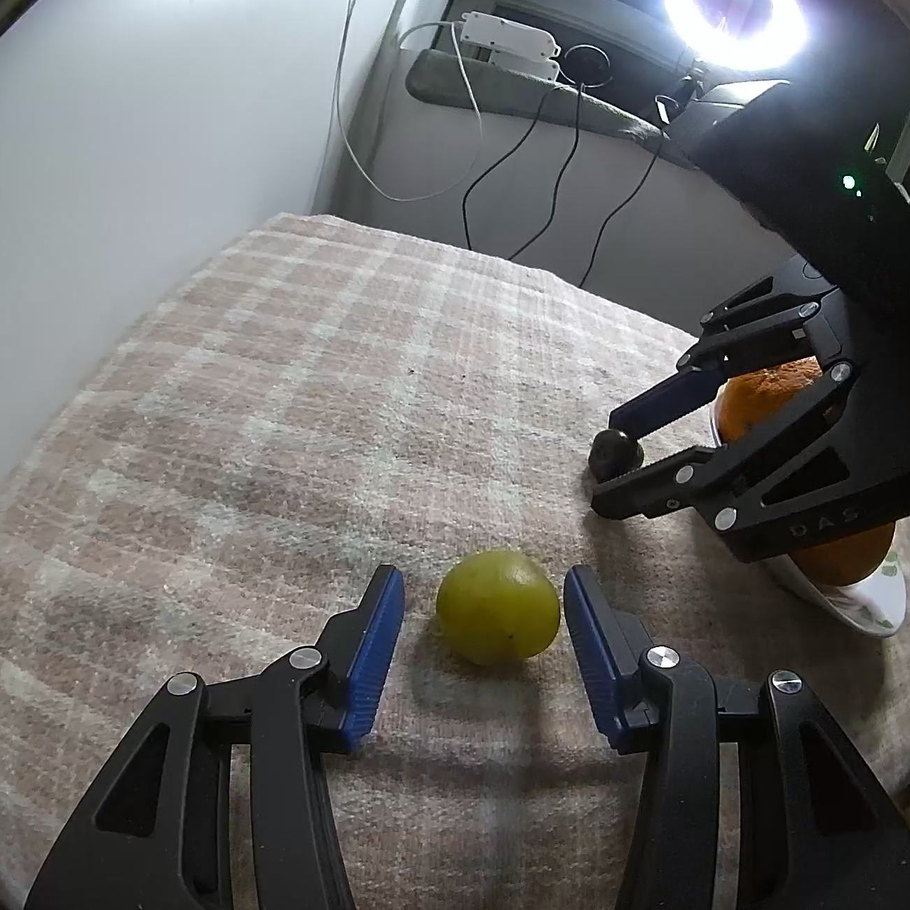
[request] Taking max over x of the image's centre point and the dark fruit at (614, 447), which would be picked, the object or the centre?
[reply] the object
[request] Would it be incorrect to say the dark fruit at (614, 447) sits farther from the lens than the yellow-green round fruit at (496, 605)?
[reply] no
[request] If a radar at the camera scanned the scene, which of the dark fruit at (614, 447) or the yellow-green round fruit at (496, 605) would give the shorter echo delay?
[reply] the yellow-green round fruit
